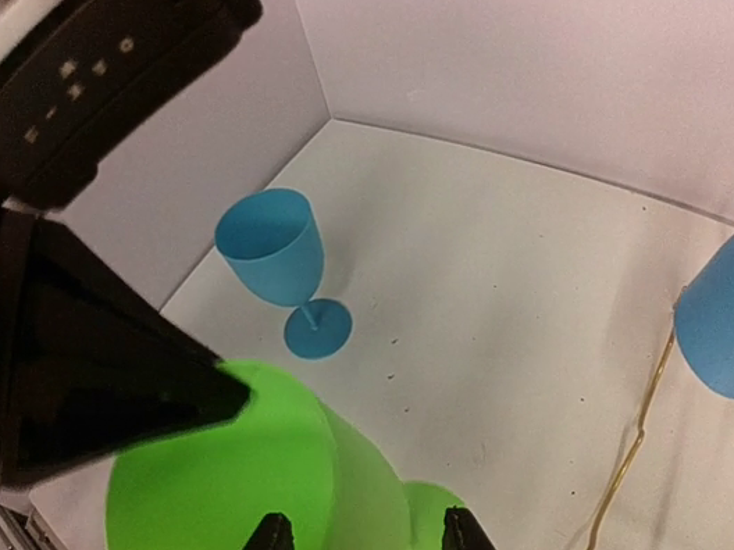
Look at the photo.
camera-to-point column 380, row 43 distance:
60 centimetres
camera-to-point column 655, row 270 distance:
46 centimetres
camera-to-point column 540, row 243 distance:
52 centimetres
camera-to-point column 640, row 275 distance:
47 centimetres
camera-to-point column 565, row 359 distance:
43 centimetres
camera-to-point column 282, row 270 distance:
38 centimetres
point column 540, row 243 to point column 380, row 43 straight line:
34 centimetres
